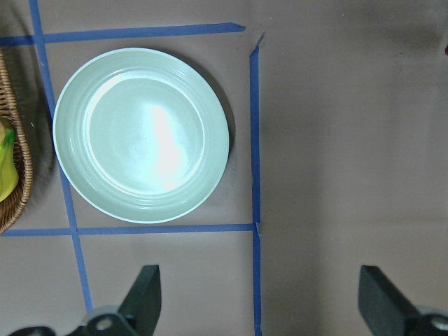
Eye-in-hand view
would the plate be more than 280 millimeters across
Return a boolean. False
